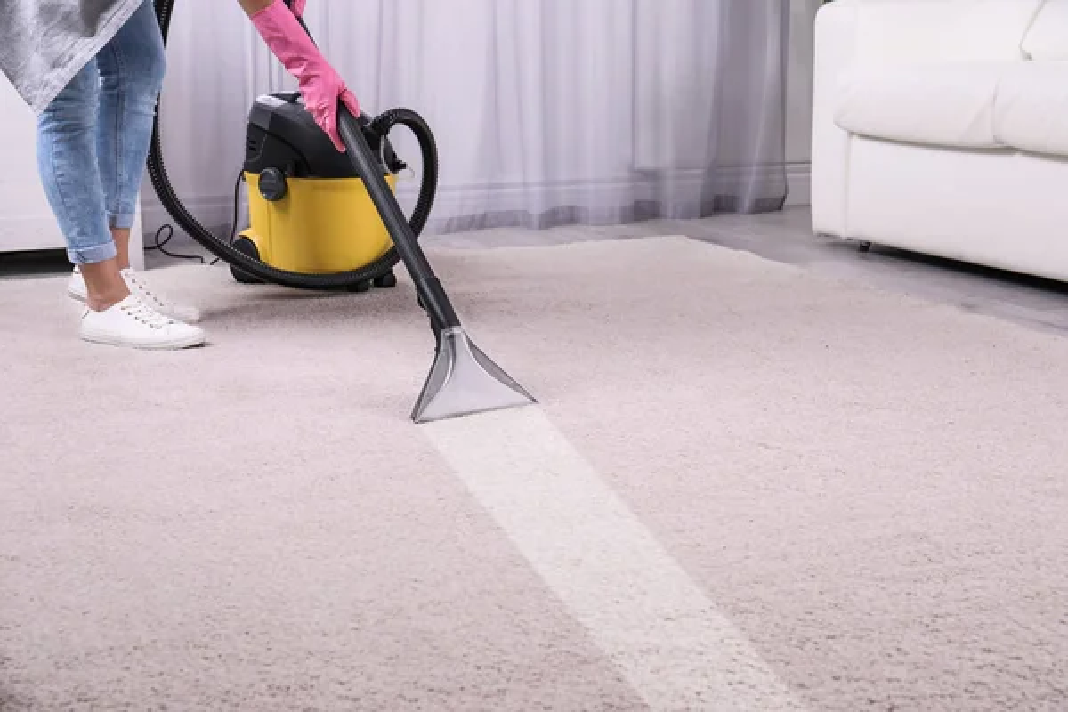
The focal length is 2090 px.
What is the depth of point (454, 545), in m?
3.044
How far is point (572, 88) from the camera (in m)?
6.054
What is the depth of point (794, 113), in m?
6.603
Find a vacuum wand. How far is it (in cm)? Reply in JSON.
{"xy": [453, 344], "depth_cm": 370.0}
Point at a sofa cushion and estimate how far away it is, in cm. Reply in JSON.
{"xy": [922, 102], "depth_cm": 494.4}
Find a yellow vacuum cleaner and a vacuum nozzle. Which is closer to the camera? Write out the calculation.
Yellow vacuum cleaner: pixel (312, 198), depth ≈ 468.5 cm
Vacuum nozzle: pixel (465, 381), depth ≈ 367.2 cm
Comparison: 367.2 < 468.5
Closer to the camera: vacuum nozzle
